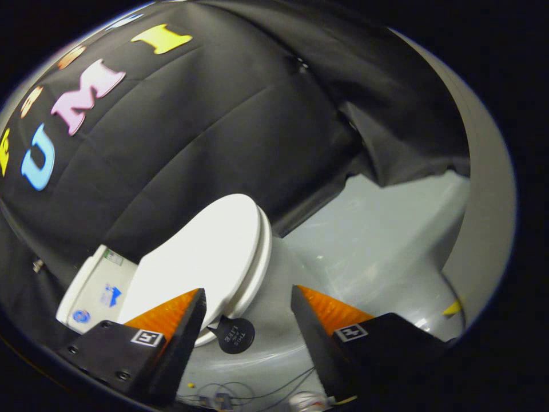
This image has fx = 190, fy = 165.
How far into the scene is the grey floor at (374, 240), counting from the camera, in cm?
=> 57.6 cm
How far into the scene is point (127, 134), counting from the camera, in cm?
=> 47.9 cm
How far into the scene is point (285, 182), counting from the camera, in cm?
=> 76.4 cm
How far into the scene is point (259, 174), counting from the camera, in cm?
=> 71.3 cm
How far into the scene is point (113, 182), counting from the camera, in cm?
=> 52.4 cm
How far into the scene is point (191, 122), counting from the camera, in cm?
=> 54.9 cm
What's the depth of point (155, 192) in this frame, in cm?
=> 60.4 cm
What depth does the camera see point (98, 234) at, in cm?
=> 56.4 cm
